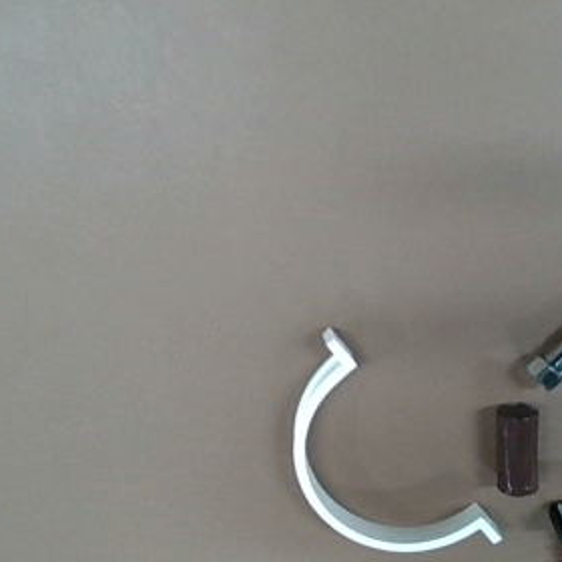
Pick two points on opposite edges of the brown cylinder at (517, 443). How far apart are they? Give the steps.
Real span ≈ 6.6 cm
Edges: (517, 404), (517, 494)
Apparent span = 494 − 404 = 90 px
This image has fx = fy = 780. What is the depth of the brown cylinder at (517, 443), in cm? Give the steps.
Distance from the camera = focal length × real span / apparent span = 780 × 6.6 / 90 = 57.2 cm
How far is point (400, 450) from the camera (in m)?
0.57
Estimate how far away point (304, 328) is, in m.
0.54
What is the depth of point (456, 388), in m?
0.56
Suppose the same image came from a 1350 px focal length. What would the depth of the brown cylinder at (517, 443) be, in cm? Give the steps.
Distance from the camera = focal length × real span / apparent span = 1350 × 6.6 / 90 = 99.0 cm
